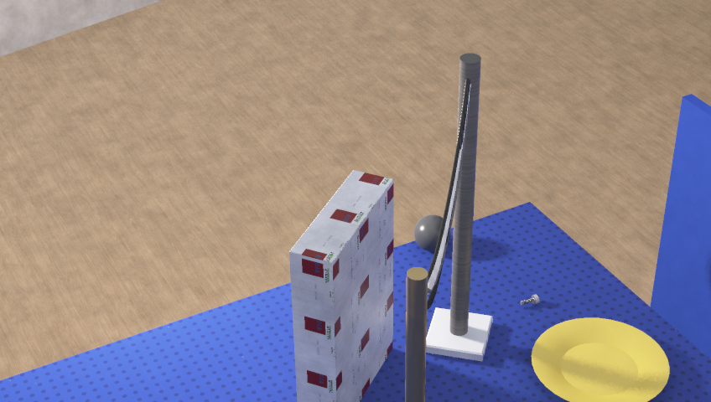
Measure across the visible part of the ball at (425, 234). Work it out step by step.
True size ≈ 5.4 cm
Edge pixels: (422, 248), (431, 214)
Size in the image = √((431 − 422)² + (248 − 214)²) = 35 px
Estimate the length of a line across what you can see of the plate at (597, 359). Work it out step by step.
True size ≈ 18.5 cm
Edge pixels: (531, 359), (667, 359)
Size in the image = 667 − 531 = 136 px
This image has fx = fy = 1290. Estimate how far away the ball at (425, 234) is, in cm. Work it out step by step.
Distance from the camera = focal length × true size ÷ size in the image = 1290 × 5.4 ÷ 35 = 199.0 cm
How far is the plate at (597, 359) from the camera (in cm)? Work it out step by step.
Distance from the camera = focal length × true size ÷ size in the image = 1290 × 18.5 ÷ 136 = 175.5 cm
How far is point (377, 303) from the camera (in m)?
1.695
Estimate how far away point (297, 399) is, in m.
1.655
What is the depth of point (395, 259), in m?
1.973
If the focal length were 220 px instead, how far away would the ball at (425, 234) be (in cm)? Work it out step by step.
Distance from the camera = focal length × true size ÷ size in the image = 220 × 5.4 ÷ 35 = 33.9 cm
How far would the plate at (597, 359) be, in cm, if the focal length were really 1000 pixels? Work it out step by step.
Distance from the camera = focal length × true size ÷ size in the image = 1000 × 18.5 ÷ 136 = 136.0 cm
